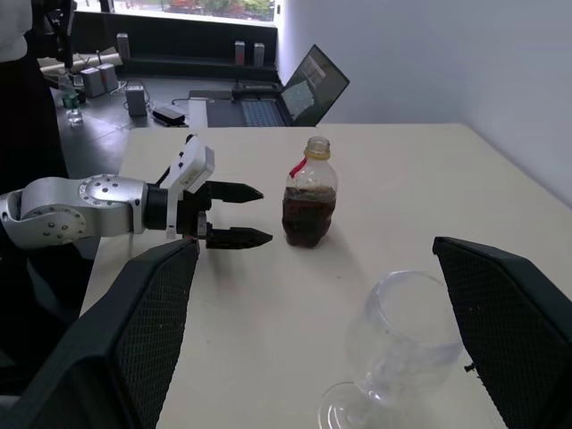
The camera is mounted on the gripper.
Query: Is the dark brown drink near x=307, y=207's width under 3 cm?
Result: no
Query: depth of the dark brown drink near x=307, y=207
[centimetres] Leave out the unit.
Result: 43.8
